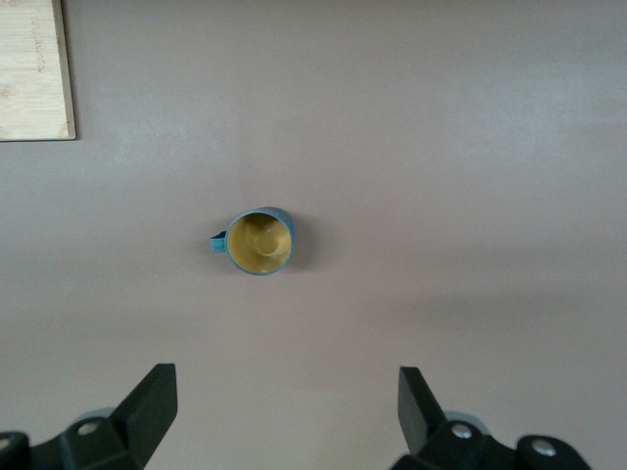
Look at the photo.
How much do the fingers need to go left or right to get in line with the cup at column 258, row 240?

Left: 7.0 cm.

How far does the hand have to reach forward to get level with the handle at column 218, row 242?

32.6 cm.

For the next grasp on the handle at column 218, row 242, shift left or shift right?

Left.

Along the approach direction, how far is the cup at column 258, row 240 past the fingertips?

39.8 cm.

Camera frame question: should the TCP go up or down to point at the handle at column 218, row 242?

Up.

